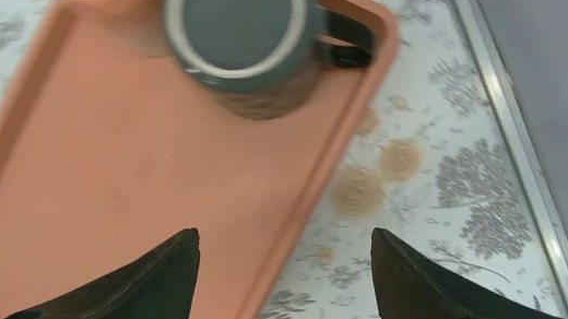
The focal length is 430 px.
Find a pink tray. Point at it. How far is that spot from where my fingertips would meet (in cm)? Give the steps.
Where the fingertips would meet: pixel (283, 238), depth ≈ 14.9 cm
Pink tray: pixel (108, 155), depth ≈ 32.0 cm
Ahead = object depth - fingertip depth = 32.0 - 14.9 = 17.1 cm
Right of the fingertips ≈ -13.3 cm
Down from the fingertips ≈ -4.0 cm
Distance = sqrt(ahead^2 + right^2 + down^2) = sqrt(17.1^2 + (-13.3)^2 + (-4.0)^2) = 22.0 cm
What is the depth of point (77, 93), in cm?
32.1
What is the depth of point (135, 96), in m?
0.317
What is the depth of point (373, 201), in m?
0.322
